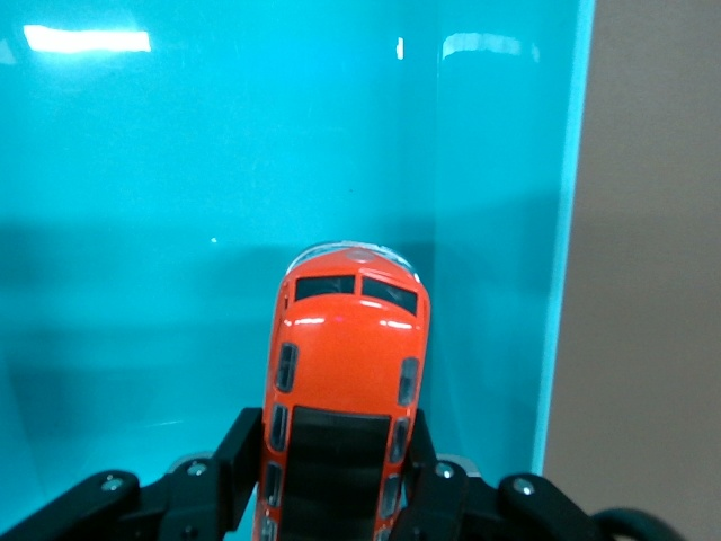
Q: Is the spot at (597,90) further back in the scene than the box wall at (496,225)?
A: yes
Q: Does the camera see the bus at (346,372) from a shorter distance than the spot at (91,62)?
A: yes
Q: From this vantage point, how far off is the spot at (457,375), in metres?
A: That's 0.212 m.
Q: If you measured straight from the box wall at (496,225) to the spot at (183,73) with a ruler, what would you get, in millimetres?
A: Estimated: 151 mm.
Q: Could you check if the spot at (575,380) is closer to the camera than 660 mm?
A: yes
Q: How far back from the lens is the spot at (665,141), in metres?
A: I'd say 0.233 m.
